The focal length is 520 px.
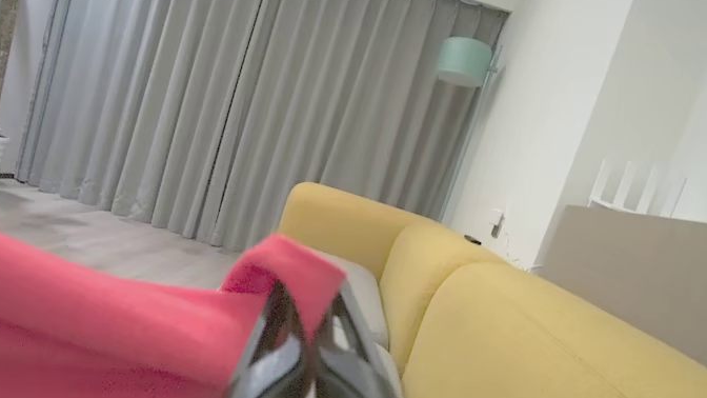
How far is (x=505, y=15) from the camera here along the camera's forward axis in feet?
11.56

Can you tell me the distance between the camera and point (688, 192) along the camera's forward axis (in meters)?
1.49

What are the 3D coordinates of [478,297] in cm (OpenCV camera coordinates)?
(26.0, 20.7, 110.1)

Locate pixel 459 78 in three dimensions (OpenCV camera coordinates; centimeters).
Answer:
(58.4, -66.8, 303.8)

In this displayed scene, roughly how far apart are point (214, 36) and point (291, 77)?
1.926ft

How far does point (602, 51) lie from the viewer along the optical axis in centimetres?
171.6

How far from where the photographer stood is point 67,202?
3389mm

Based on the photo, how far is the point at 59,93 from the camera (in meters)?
3.47

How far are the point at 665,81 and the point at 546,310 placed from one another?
3.538 ft

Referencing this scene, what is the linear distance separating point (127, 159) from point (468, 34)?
2429 mm

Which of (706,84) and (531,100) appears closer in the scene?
(706,84)

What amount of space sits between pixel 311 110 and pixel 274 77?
332mm

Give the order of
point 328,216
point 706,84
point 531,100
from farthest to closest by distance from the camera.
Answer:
point 328,216, point 531,100, point 706,84

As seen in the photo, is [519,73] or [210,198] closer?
[519,73]

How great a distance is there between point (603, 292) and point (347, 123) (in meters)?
2.50

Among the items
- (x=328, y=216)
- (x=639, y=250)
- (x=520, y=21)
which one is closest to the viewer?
(x=639, y=250)

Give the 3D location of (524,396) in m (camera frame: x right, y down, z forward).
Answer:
(0.224, 0.259, 0.681)

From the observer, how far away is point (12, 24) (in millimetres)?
2772

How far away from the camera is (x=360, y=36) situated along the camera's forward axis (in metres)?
3.51

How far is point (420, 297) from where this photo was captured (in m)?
1.52

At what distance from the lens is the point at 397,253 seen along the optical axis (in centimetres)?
237.0

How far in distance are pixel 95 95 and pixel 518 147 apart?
2790 mm
